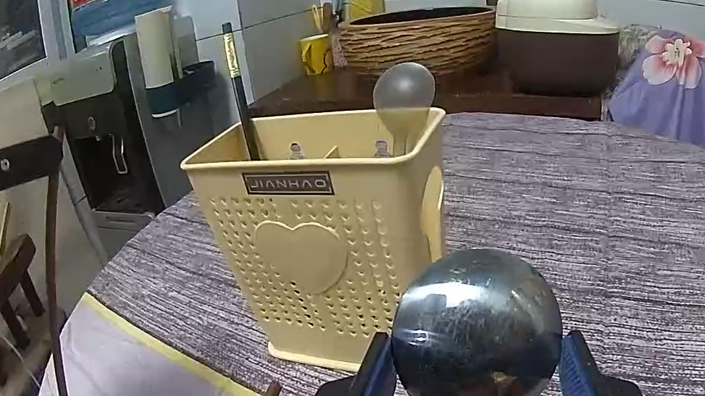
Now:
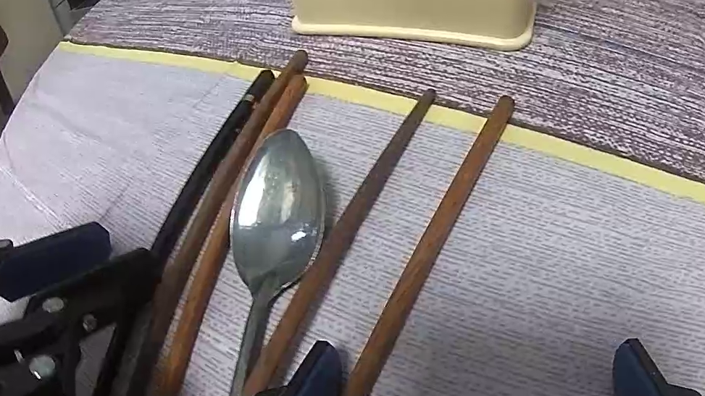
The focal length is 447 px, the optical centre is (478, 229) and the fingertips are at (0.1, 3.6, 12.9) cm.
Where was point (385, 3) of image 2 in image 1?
[330, 348]
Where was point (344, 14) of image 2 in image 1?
[304, 350]
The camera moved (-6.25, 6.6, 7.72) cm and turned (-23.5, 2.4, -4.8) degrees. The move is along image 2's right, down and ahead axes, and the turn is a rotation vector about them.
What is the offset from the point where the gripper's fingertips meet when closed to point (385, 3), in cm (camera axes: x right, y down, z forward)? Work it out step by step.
Same point in image 1: (330, 348)
Lens distortion: too large to triangulate
Estimated depth ≈ 19.8 cm
Right of the camera ≈ -4.6 cm
Down from the camera ≈ -11.2 cm
From the fingertips = (right, down, depth) - fingertips = (-4.6, -11.2, 19.8) - (0.1, 3.6, 12.9) = (-4.7, -14.8, 6.9) cm
Between the fingers? no
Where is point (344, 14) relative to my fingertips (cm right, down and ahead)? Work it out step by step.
Same point in image 1: (304, 350)
Lens distortion: too large to triangulate
Estimated depth ≈ 20.6 cm
Right of the camera ≈ -7.0 cm
Down from the camera ≈ -11.2 cm
From the fingertips = (right, down, depth) - fingertips = (-7.0, -11.2, 20.6) - (0.1, 3.6, 12.9) = (-7.1, -14.8, 7.7) cm
Between the fingers? no
